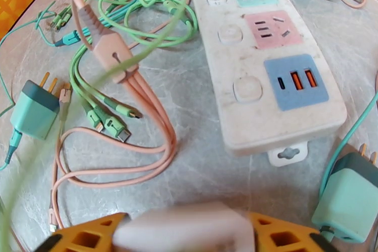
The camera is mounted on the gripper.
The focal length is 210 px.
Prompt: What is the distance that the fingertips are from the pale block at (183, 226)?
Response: Estimated at 0.031 m.

